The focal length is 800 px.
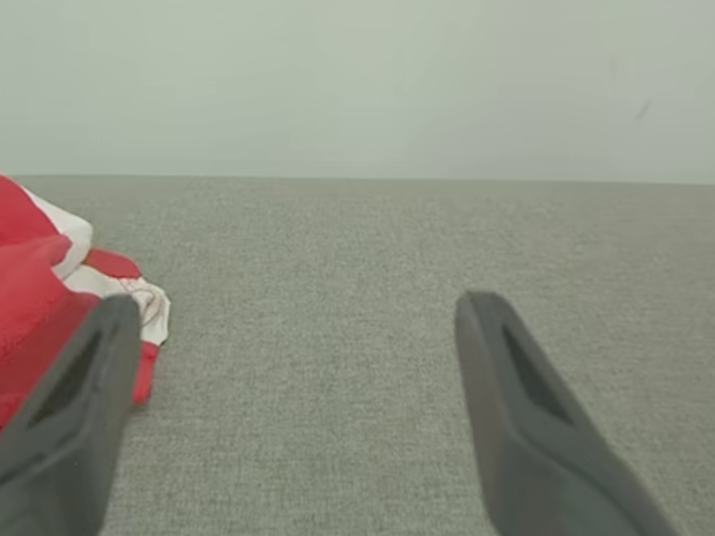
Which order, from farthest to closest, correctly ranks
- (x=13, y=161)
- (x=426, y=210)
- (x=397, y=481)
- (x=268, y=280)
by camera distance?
1. (x=13, y=161)
2. (x=426, y=210)
3. (x=268, y=280)
4. (x=397, y=481)

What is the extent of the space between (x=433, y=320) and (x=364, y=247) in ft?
0.233

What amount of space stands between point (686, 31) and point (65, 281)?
0.536 meters

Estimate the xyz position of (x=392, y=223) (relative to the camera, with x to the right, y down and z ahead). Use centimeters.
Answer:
(1.8, -2.3, 41.6)

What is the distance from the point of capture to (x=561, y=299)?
1.152ft

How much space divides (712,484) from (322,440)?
0.422ft

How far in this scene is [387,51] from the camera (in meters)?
0.603

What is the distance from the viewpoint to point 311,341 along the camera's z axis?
31.4 cm

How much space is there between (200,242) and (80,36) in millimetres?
282

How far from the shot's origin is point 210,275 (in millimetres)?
356

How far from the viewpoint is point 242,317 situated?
1.076 feet

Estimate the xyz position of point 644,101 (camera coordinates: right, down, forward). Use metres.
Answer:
(0.225, -0.131, 0.640)

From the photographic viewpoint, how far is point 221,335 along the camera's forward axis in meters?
0.315

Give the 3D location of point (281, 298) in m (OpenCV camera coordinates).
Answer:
(-0.033, 0.013, 0.340)

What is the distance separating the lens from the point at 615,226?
426mm

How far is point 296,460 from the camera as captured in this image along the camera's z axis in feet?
0.853

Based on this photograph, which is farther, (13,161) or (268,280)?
(13,161)

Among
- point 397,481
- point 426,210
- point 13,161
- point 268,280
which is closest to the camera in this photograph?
point 397,481

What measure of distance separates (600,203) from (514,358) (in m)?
0.381

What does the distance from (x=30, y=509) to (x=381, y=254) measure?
12.35 inches

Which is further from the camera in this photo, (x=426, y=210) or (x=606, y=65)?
(x=606, y=65)

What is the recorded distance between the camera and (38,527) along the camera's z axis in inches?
2.92
